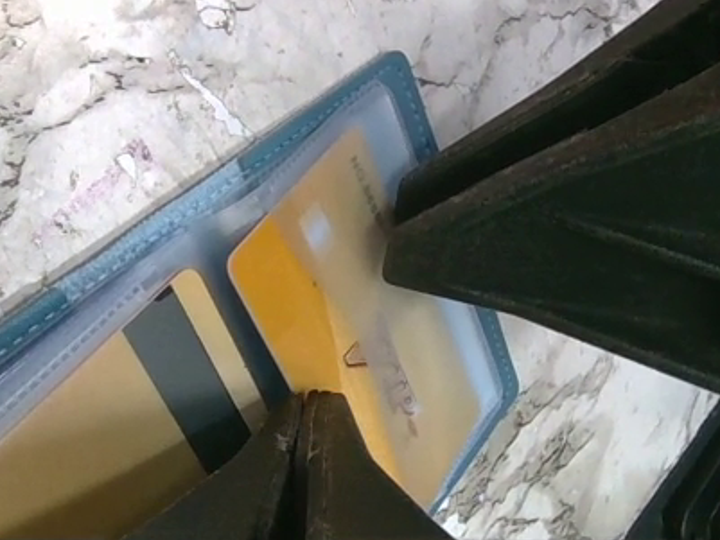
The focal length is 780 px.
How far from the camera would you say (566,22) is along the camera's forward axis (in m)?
0.25

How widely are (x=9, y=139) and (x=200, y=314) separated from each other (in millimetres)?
42

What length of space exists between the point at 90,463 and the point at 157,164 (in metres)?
0.05

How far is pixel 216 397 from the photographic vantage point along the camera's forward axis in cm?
14.0

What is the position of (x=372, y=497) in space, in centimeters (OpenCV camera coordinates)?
(0.1, 2.7, 9.0)

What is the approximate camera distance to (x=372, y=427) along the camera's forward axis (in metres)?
0.17

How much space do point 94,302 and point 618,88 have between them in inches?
4.20

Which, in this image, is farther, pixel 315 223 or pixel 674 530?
pixel 674 530

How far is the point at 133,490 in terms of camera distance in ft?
0.42

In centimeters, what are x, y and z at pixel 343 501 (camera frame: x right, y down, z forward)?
(-0.2, 2.7, 8.9)

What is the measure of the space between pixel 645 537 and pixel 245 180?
0.846ft

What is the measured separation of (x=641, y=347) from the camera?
6.12 inches

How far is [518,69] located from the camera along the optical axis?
0.23 m

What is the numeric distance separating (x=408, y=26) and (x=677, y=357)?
97 millimetres

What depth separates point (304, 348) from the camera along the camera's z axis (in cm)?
15.8

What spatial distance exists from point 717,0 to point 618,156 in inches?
1.55

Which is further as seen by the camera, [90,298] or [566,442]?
[566,442]

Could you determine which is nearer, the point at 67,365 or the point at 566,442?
the point at 67,365

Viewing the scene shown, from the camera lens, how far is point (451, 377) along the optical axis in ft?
0.66

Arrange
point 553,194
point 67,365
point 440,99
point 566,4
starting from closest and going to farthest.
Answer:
point 67,365
point 553,194
point 440,99
point 566,4

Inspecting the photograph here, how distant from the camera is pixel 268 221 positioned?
6.01 inches

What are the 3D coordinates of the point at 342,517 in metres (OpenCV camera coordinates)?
(-0.002, 0.027, 0.083)

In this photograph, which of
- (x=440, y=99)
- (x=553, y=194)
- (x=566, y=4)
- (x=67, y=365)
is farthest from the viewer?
(x=566, y=4)
